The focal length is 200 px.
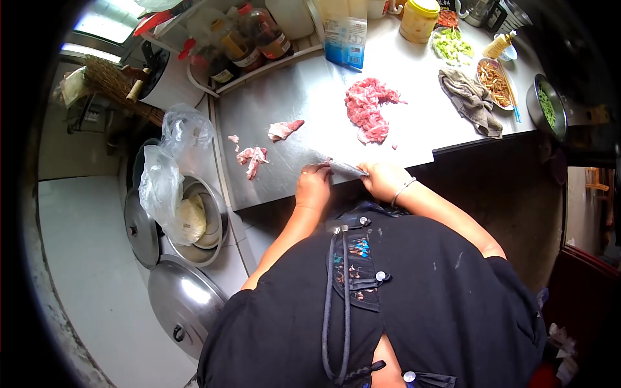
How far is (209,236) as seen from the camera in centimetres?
54.7

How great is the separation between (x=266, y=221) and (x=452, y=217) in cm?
61.3

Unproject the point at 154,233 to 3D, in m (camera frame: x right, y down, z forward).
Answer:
(-0.668, 0.131, 0.553)

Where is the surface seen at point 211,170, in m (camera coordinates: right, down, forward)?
(-0.338, -0.089, 0.516)

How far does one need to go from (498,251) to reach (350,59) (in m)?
0.550

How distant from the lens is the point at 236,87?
52.6 cm

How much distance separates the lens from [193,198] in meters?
0.512

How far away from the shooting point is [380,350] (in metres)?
0.137

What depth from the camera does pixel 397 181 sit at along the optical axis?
34.4 centimetres

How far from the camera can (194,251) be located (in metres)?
0.502

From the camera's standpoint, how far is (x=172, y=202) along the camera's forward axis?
387mm

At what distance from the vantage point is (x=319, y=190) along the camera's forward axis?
43.2 centimetres

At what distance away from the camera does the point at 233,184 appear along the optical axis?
572 mm

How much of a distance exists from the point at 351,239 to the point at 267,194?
35.8cm

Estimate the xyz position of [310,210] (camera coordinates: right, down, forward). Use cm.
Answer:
(-3.2, 2.2, 42.5)
